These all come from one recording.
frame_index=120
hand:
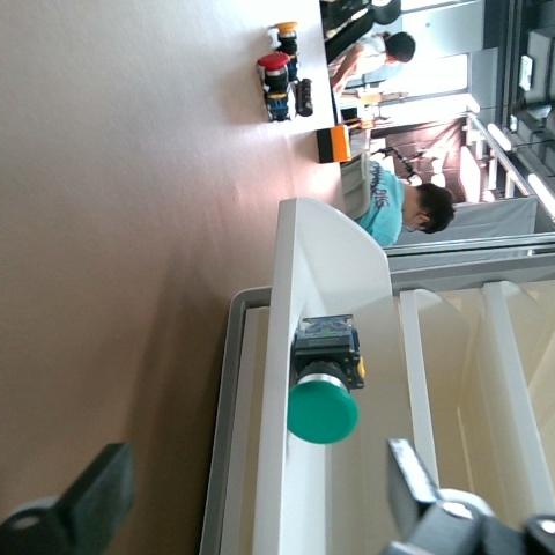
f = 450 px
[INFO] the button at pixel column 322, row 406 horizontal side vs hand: right
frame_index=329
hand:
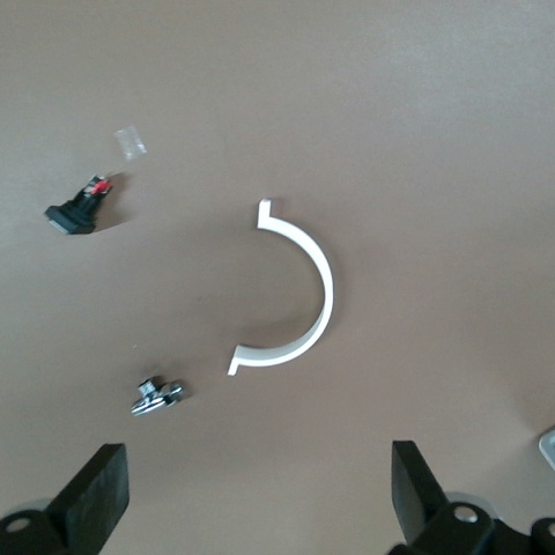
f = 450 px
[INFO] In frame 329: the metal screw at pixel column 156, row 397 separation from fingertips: 39 cm
